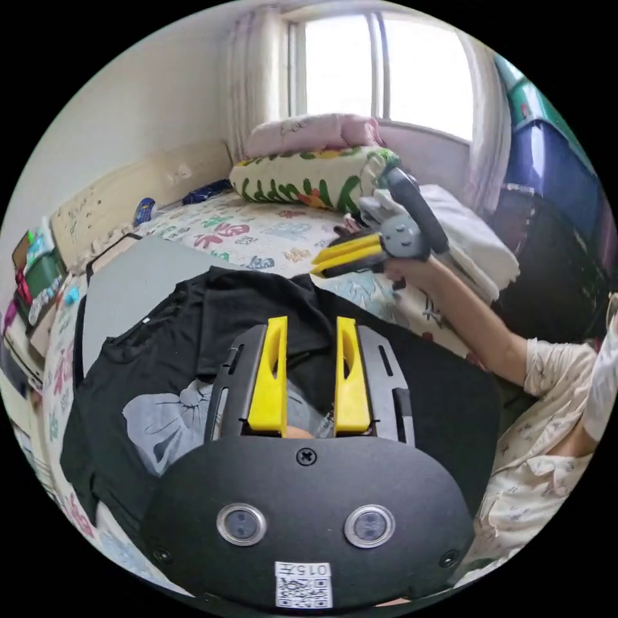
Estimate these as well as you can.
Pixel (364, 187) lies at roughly 1139 mm from the camera.
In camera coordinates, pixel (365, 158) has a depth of 1056 mm.
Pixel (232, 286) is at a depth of 653 mm.
